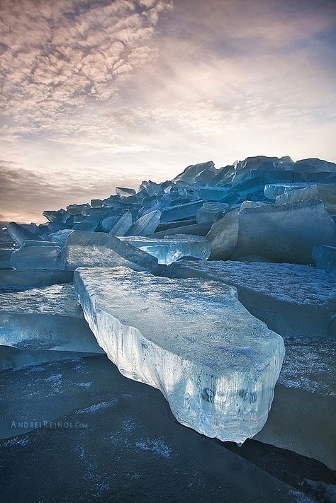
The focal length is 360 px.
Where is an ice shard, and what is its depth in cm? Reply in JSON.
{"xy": [186, 347], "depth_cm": 108.9}
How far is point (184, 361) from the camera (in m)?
1.024
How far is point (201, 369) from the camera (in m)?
0.984
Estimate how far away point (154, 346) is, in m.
1.122
